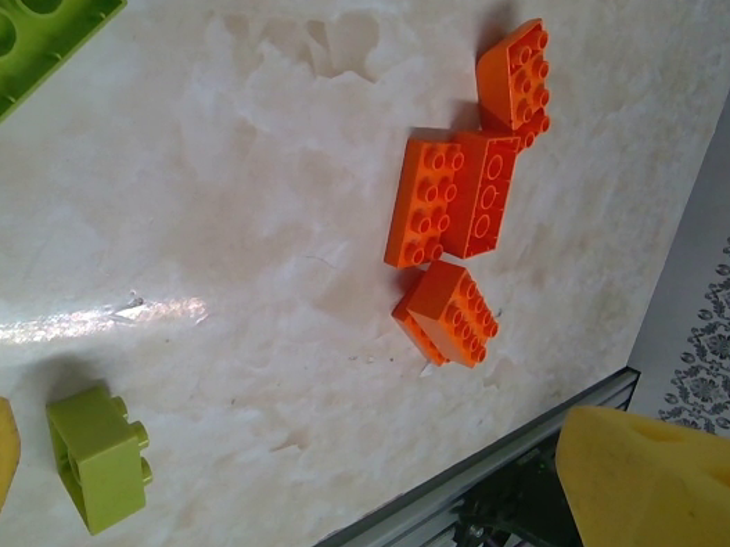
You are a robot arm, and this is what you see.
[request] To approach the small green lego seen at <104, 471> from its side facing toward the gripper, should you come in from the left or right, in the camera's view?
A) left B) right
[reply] B)
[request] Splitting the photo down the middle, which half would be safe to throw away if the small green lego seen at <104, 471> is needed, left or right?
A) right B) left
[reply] A)
